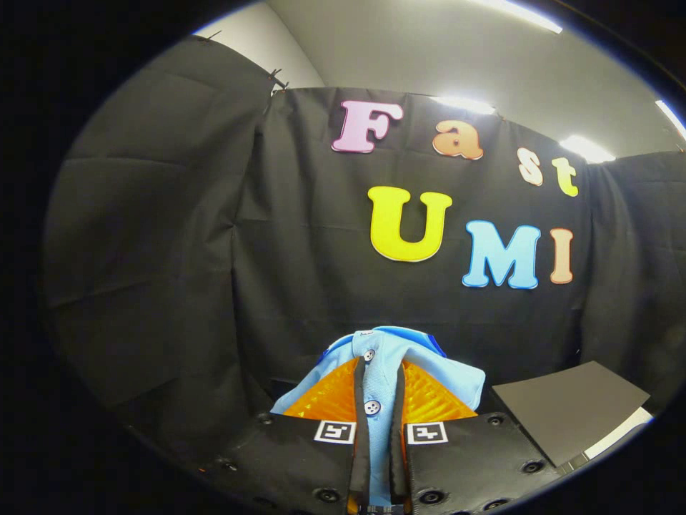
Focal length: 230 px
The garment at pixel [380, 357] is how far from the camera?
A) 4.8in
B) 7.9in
A)
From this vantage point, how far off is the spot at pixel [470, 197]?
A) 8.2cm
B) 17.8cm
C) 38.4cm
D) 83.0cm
D)
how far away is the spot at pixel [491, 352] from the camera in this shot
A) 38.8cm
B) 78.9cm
B)
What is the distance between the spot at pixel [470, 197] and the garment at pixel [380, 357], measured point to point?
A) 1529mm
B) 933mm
B)
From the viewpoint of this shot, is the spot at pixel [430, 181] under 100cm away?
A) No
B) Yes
B)
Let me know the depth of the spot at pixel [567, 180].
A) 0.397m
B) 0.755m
B)
